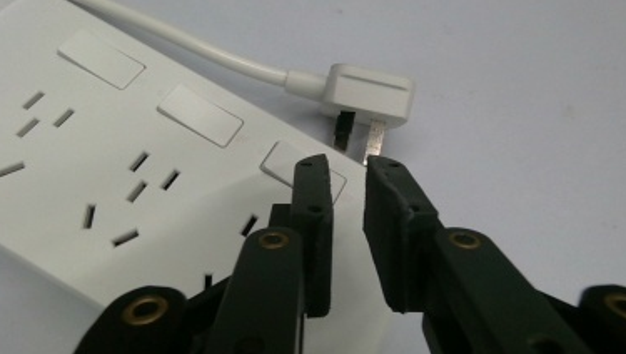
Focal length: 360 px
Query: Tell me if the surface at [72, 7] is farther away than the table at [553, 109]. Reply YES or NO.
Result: NO.
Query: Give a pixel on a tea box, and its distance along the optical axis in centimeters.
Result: Not in frame.
